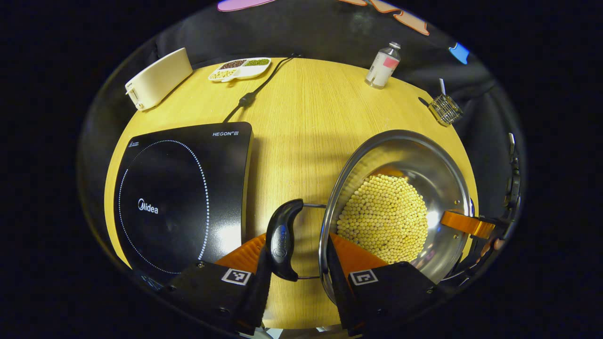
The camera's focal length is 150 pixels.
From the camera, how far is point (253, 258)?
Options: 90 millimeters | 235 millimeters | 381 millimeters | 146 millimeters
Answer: 90 millimeters
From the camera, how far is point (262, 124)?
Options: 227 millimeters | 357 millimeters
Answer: 227 millimeters
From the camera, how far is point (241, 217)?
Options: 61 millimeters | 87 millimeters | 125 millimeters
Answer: 125 millimeters
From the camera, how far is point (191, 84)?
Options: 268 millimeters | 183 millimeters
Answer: 268 millimeters
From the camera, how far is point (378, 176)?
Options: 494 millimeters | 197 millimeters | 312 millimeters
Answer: 197 millimeters
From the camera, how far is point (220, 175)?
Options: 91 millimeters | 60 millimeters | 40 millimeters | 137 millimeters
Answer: 137 millimeters
